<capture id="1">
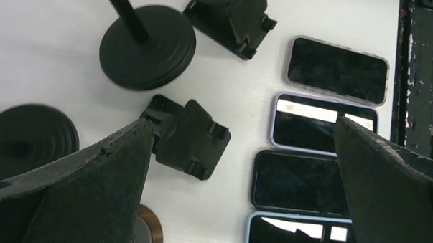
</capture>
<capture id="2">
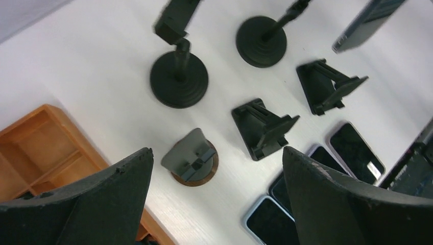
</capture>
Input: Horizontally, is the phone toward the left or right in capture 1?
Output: right
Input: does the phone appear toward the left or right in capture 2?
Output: right
